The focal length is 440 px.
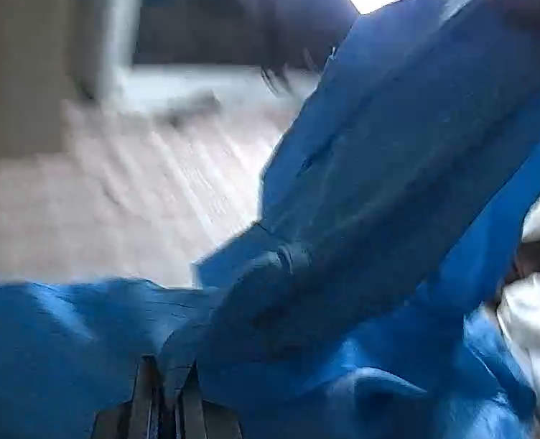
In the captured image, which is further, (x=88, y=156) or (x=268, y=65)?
(x=268, y=65)

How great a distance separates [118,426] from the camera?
0.078 metres

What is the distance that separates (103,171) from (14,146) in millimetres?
109

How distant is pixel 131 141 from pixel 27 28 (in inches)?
8.34

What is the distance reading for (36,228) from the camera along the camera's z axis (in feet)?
1.290

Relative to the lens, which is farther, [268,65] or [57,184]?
[268,65]

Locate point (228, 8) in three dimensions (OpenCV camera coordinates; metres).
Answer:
(-0.047, -0.313, 0.602)

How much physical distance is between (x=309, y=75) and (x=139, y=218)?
446 mm

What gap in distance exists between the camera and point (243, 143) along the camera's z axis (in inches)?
24.41

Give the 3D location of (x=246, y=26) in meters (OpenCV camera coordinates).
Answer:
(-0.024, -0.298, 0.638)

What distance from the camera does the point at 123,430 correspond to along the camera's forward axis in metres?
0.076

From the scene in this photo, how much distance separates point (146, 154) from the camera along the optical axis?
20.97 inches

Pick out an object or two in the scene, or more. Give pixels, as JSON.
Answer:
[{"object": "blue garment", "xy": [46, 341]}]

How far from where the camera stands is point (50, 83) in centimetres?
40.9

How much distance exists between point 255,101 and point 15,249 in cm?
47.7

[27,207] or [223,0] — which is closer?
[27,207]

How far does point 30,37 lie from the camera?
0.371 meters

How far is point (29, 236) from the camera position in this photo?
1.259 ft
